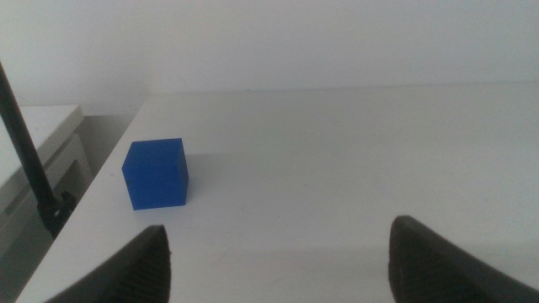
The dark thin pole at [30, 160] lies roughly 44.5 centimeters from the fingertips.
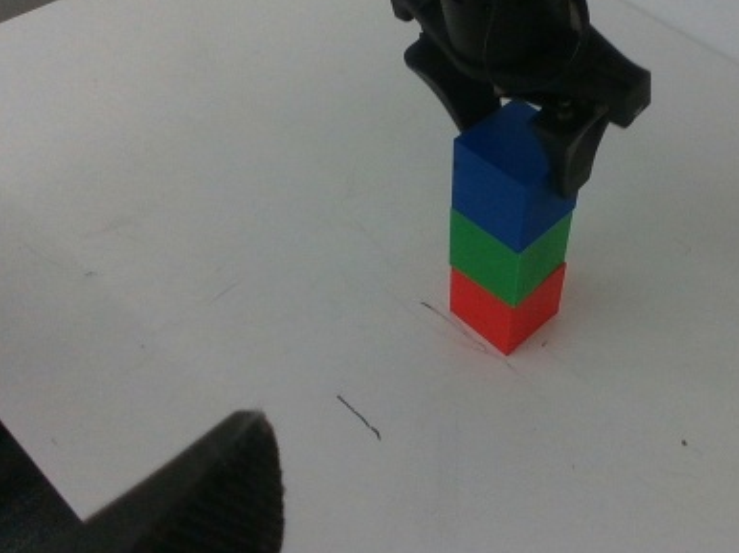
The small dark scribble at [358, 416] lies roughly 39.5 centimeters from the fingertips.
